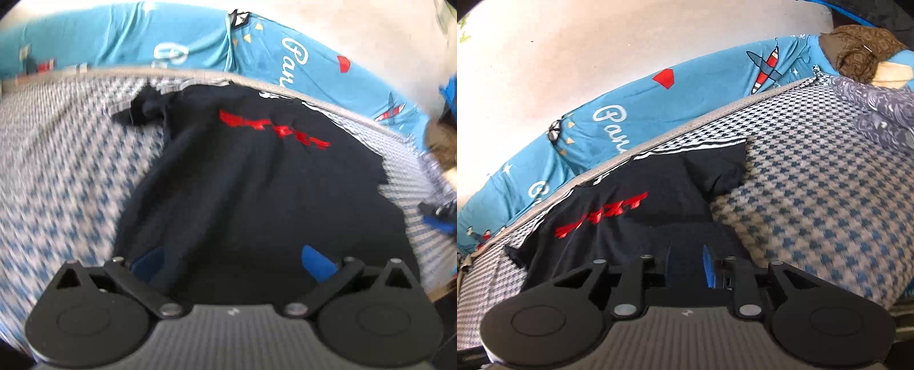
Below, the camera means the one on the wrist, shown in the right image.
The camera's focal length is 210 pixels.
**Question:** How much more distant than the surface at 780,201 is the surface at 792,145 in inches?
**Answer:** 3.0

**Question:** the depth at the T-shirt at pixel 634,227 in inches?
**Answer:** 12.5

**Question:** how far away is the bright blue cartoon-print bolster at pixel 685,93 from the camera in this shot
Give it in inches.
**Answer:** 20.4

